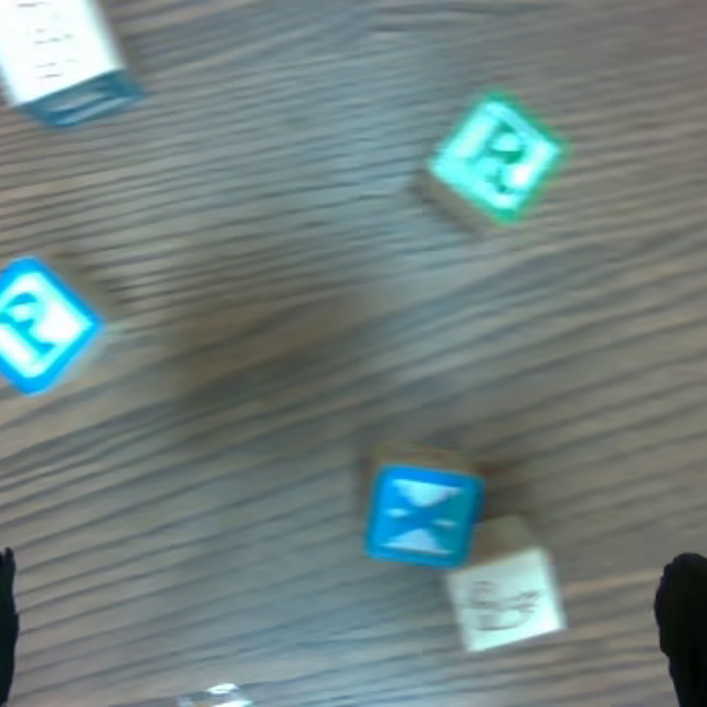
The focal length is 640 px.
1. If the green cube at column 491, row 165 were pushed sideways toward the image's nearest edge, would it go right or left?
Right
2. Using the usual image convention with the origin at the top-left corner, which has a greater row index: the pale wooden cube at column 505, row 590 or the green cube at column 491, row 165?
The pale wooden cube
